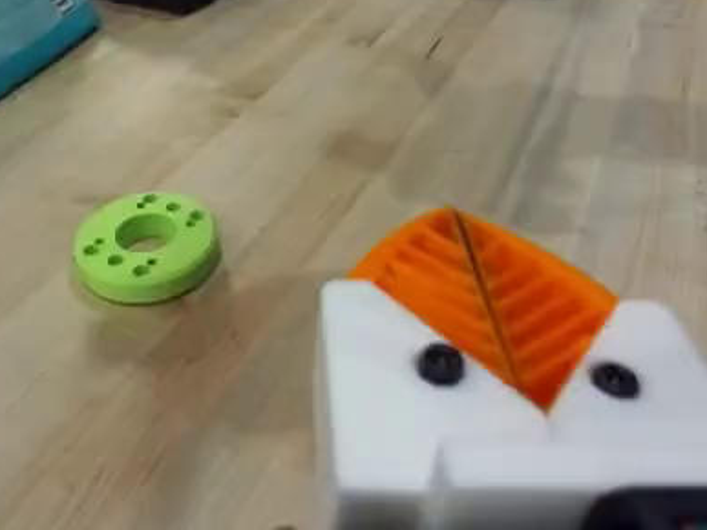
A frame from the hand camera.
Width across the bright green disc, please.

87 millimetres

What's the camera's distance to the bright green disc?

436 millimetres

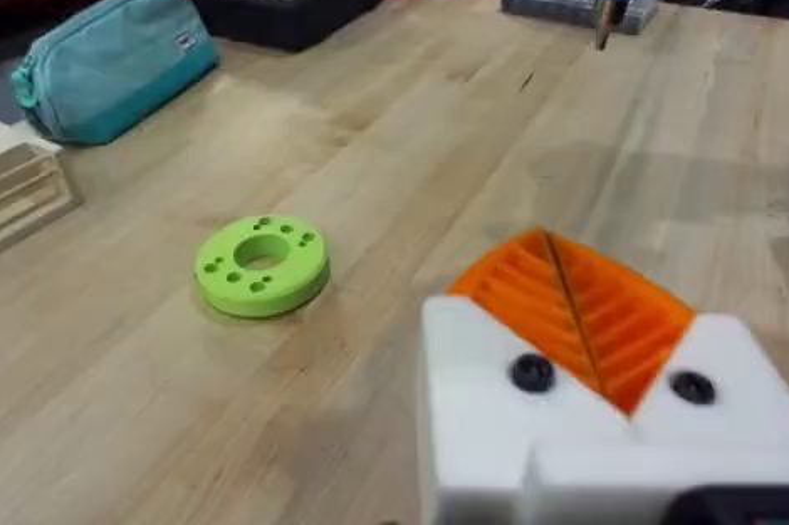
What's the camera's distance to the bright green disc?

436 millimetres

